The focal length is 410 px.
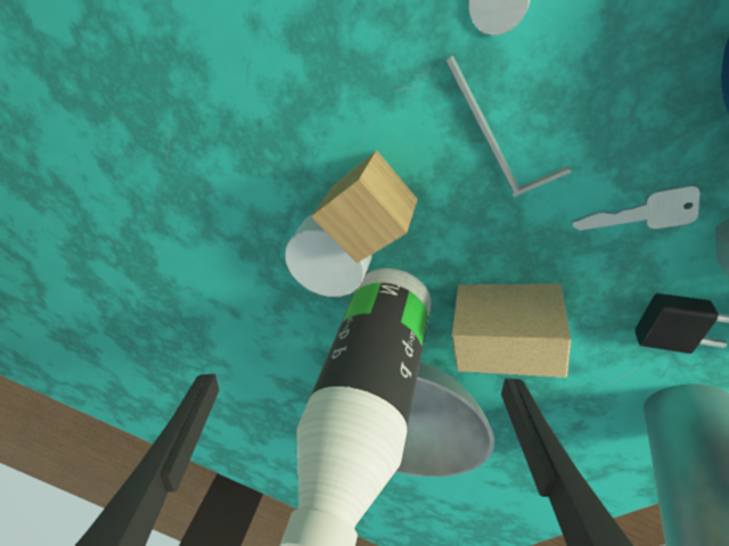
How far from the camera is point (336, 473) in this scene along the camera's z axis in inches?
6.93

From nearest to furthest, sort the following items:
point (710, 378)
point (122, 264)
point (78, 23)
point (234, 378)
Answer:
point (78, 23), point (710, 378), point (122, 264), point (234, 378)

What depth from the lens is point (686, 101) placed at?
17.4 centimetres

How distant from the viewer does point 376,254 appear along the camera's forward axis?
0.27m

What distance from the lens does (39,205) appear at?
1.059 ft

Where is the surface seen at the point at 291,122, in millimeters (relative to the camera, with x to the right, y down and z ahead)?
(-41, -84, 225)

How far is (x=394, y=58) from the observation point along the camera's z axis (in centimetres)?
19.2

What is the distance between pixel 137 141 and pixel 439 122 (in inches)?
7.55

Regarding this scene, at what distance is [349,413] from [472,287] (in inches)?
4.67

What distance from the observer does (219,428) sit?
49.4cm

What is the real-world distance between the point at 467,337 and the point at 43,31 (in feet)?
0.97

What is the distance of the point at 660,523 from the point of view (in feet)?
4.88

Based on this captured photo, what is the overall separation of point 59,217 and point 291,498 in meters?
0.47

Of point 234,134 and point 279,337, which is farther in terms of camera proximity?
point 279,337

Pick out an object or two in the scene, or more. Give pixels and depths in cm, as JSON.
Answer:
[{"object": "cylinder", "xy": [322, 262], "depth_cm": 25.2}, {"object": "hex key", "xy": [491, 139], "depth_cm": 20.0}, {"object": "plug", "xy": [678, 323], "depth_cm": 22.4}, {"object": "cube", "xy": [367, 208], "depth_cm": 20.4}, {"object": "coin", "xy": [497, 15], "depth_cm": 17.0}, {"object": "box", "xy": [512, 329], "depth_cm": 22.4}]

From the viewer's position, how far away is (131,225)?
12.22 inches

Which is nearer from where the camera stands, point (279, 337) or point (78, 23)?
point (78, 23)

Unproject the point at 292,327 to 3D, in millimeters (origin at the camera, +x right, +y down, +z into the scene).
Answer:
(-60, 45, 337)
